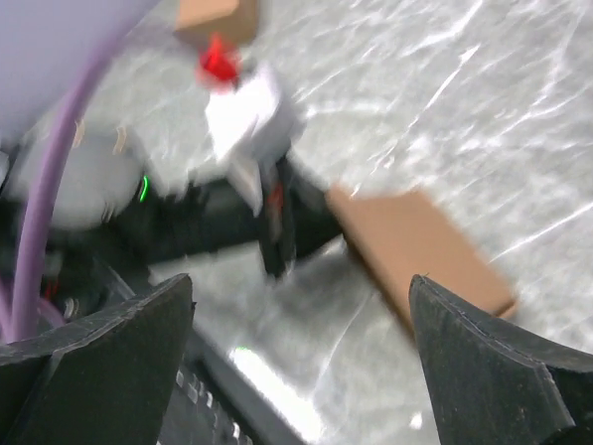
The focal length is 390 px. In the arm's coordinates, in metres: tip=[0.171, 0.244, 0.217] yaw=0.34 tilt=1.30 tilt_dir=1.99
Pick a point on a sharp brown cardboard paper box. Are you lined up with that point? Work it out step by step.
Sharp brown cardboard paper box: pixel (402, 237)
Going straight down, the gripper lands at: (379, 353)
Error right in the image ≈ 0.032 m
Error up in the image ≈ 0.077 m
Image right, in the arm's axes = (cos(yaw), sin(yaw)) = (cos(0.34), sin(0.34)) = (0.943, 0.333)
Image up, in the arm's axes = (-sin(yaw), cos(yaw)) = (-0.333, 0.943)
Move = error right × image right + error up × image up = 0.032 × (0.943, 0.333) + 0.077 × (-0.333, 0.943) = (0.005, 0.083) m
Target = tip + move = (0.171, 0.244) + (0.005, 0.083) = (0.176, 0.327) m
Distance to move = √(0.005² + 0.083²) = 0.083 m
Lined up (within 0.02 m)? 0.083 ≥ 0.02, so no
